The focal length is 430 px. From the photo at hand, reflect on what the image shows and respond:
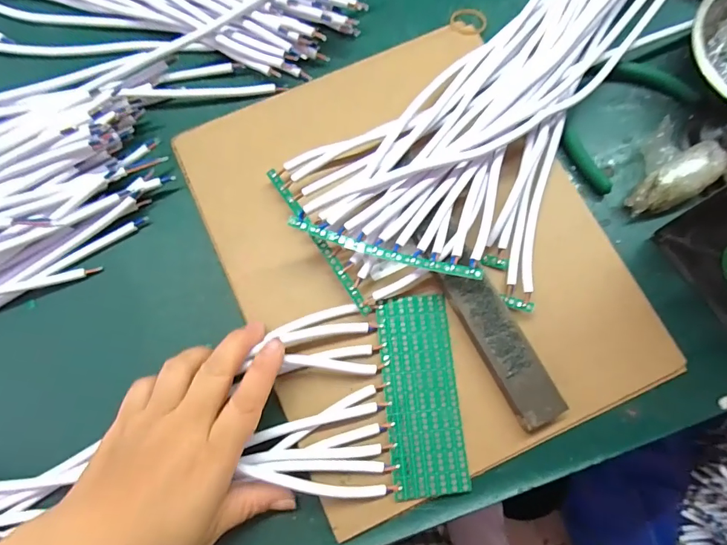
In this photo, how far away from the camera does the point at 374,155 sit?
304mm

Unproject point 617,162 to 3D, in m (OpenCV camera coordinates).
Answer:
(0.199, -0.085, 0.332)

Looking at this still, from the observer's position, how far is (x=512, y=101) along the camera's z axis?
0.314m

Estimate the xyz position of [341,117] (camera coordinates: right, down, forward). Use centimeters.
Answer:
(-1.6, -11.8, 33.8)

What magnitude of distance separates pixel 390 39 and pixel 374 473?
339 millimetres

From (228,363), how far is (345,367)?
0.073 metres

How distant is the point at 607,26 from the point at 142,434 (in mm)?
416

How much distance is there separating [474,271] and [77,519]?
25.4 centimetres

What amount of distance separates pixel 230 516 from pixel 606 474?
896 millimetres

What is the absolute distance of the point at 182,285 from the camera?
13.68 inches

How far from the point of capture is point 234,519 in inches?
9.74

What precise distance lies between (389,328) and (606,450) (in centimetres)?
16.4

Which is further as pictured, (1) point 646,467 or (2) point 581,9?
(1) point 646,467

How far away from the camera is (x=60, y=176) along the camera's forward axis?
0.309 metres

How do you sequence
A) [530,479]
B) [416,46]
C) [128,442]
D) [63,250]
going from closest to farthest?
1. [128,442]
2. [530,479]
3. [63,250]
4. [416,46]

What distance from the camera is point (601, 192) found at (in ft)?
1.043

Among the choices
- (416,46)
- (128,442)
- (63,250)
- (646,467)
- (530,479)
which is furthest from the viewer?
(646,467)

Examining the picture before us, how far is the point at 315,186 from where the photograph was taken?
304 mm

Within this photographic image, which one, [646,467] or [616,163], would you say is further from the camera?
[646,467]

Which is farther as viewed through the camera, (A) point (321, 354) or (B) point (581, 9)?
(B) point (581, 9)

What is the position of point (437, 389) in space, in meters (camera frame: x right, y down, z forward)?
(0.049, 0.078, 0.279)

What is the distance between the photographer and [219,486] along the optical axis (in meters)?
0.231

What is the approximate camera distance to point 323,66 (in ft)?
1.186
